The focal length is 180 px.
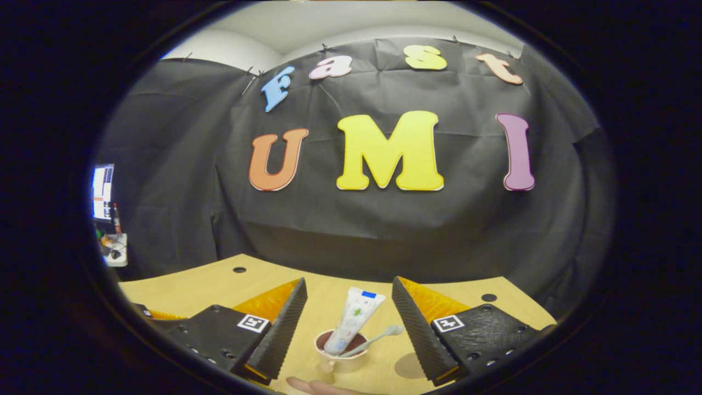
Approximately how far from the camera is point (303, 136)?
0.662 m

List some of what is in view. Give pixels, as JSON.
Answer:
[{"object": "cluttered shelf", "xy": [109, 247]}, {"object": "toothpaste", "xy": [351, 321]}, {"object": "cup", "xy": [340, 356]}]

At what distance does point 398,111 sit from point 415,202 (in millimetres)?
379

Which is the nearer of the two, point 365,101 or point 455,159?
point 455,159

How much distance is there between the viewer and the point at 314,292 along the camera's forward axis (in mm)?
427

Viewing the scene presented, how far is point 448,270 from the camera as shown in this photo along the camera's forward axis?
0.444 metres

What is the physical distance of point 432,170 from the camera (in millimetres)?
480

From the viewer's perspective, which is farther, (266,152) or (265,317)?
(266,152)

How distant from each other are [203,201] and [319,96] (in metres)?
0.913

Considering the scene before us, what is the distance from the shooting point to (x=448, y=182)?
0.458m

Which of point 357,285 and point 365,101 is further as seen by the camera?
point 365,101

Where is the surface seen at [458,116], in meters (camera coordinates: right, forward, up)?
(0.365, 0.455, 0.338)

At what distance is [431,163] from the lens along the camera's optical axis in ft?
1.585

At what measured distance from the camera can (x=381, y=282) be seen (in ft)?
1.611

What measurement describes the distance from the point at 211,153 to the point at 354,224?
1.053 m

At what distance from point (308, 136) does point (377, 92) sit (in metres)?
0.352

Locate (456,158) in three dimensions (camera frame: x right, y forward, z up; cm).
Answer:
(31.8, 45.4, 15.2)

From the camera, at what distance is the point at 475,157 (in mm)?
426
